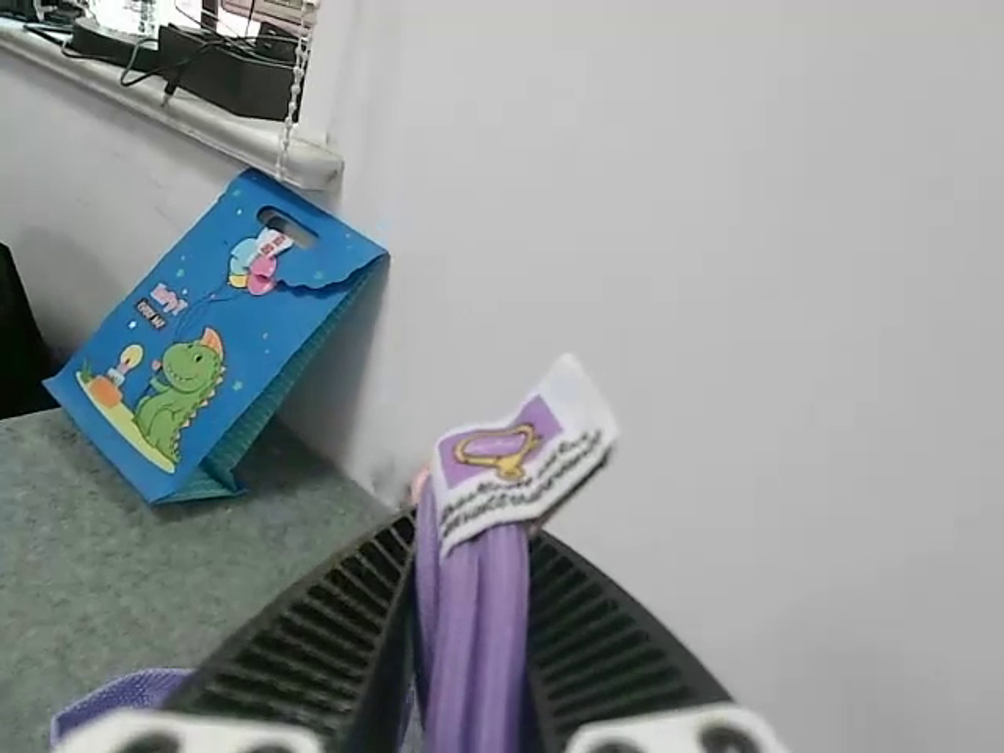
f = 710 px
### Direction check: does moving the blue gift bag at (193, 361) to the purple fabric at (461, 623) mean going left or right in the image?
right

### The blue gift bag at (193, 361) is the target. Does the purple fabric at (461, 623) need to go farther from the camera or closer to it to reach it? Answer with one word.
farther

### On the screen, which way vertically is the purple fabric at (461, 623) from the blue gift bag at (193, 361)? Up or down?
down

